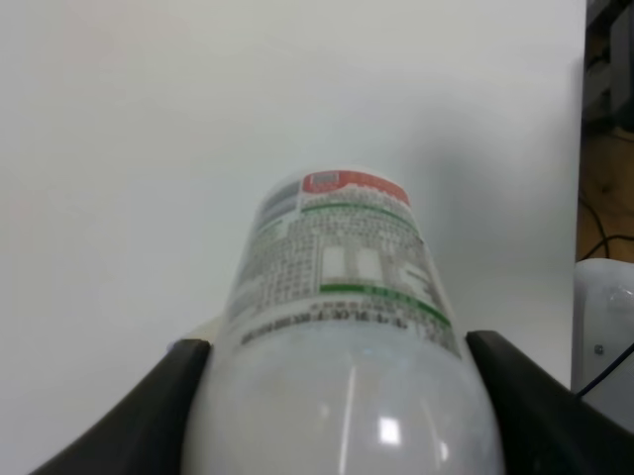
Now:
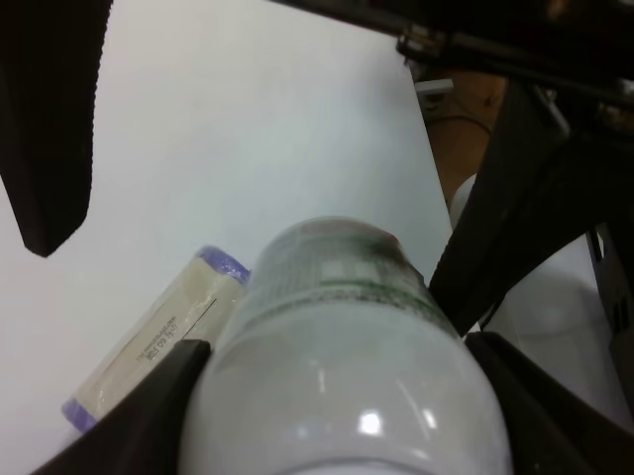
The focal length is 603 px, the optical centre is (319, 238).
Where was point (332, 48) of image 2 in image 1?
[509, 98]
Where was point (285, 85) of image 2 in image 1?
[453, 118]
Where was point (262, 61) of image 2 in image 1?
[438, 89]
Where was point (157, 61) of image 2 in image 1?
[342, 58]
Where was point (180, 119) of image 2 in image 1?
[346, 118]
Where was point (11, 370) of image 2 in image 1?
[127, 297]
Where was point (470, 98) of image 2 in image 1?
[588, 181]
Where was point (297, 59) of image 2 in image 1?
[472, 97]
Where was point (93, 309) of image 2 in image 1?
[216, 267]
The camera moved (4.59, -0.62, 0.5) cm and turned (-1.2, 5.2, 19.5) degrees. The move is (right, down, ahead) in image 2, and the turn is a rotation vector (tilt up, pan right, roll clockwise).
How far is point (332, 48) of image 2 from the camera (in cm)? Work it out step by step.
Same point in image 1: (509, 98)
Lens distortion: small
With the camera's turn undone = (509, 98) rotated by (1.2, -5.2, -19.5) degrees = (394, 42)
Disparity in x = 394 - 332 = 62 px
Pixels from centre = 394 - 319 = 75 px
Depth = (focal length * move right - pixels from centre * move ahead) / disparity = (603 * 4.59 - 75 * 0.5) / 62 = (2767.77 - 37.5) / 62 = 2730.27 / 62 = 44.0 cm
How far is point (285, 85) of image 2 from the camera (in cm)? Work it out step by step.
Same point in image 1: (453, 118)
Lens distortion: small
With the camera's turn undone = (453, 118) rotated by (1.2, -5.2, -19.5) degrees = (349, 78)
Disparity in x = 349 - 285 = 64 px
Pixels from centre = 349 - 319 = 30 px
Depth = (focal length * move right - pixels from centre * move ahead) / disparity = (603 * 4.59 - 30 * 0.5) / 64 = (2767.77 - 15) / 64 = 2752.77 / 64 = 43.0 cm
